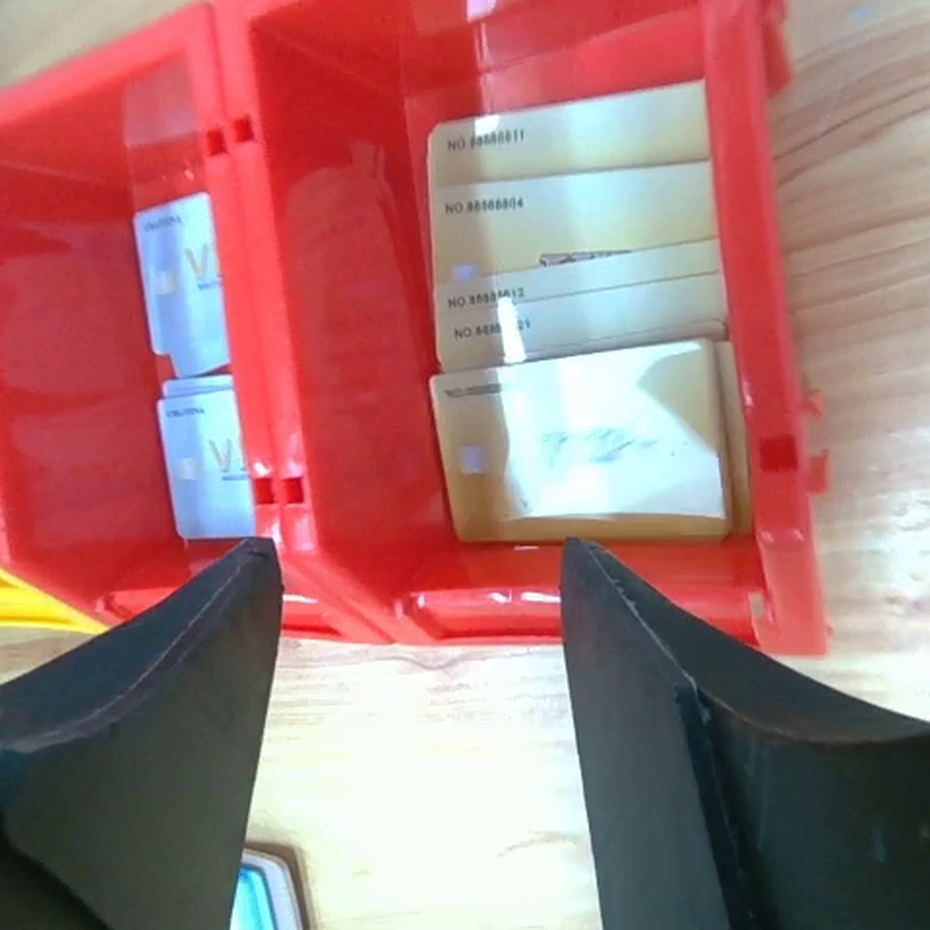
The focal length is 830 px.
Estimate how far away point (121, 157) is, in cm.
28.3
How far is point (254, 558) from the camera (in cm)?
13.2
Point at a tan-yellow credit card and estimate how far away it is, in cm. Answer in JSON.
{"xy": [622, 130], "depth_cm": 23.0}
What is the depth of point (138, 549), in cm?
31.1
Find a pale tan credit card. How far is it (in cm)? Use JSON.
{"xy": [508, 223], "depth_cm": 24.6}
